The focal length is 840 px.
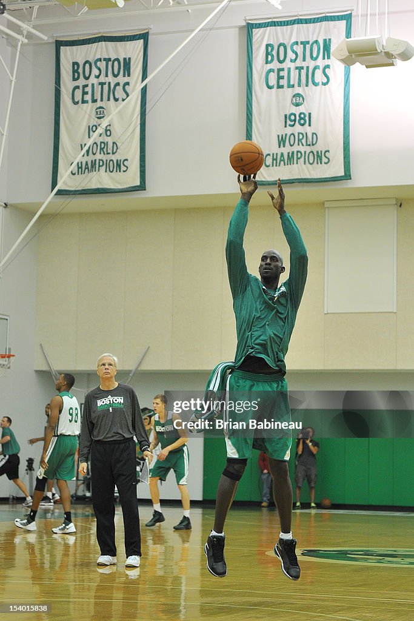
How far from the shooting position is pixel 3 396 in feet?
73.0

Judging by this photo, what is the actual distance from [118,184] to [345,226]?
588 centimetres

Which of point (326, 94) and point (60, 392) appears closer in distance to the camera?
point (60, 392)

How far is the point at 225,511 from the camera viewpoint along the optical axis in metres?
6.14

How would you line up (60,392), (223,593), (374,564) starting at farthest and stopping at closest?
(60,392)
(374,564)
(223,593)

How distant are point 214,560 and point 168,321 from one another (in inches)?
648

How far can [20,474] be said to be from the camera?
73.9 feet

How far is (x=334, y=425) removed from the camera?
70.5ft

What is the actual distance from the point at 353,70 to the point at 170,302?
747cm

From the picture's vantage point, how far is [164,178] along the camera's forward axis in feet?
70.1

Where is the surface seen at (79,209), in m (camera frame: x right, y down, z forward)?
(-3.51, -2.78, 23.25)

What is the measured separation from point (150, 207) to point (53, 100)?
3.81 metres

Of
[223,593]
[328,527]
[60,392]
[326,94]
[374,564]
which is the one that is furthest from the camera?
[326,94]

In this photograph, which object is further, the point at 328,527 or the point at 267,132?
the point at 267,132

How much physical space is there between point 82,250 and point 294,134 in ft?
22.7

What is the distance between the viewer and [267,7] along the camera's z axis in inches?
824

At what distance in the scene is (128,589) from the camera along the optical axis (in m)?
7.11

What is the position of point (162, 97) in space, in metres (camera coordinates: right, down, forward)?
(-1.12, -5.39, 21.33)

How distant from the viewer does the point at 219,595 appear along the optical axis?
6.90 meters

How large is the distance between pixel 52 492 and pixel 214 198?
834 cm

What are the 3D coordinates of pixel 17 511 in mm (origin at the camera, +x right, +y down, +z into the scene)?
(-4152, 4412, 18500)

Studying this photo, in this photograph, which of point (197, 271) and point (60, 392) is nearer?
point (60, 392)

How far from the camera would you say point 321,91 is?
20.0 meters
